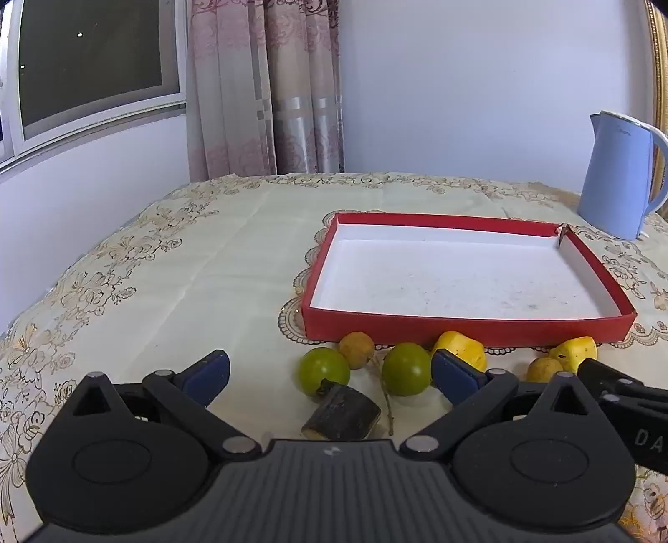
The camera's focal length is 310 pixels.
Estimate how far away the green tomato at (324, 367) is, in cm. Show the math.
Physical size ≈ 3.3 cm
Endpoints: (297, 377), (346, 361)
Apparent size = √((346 - 297)² + (377 - 361)²) = 52 px
Depth = focal length · physical size / apparent size = 310 · 3.3 / 52 = 19.7 cm
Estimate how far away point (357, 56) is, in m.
1.07
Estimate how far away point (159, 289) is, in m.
0.32
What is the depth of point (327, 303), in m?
0.29
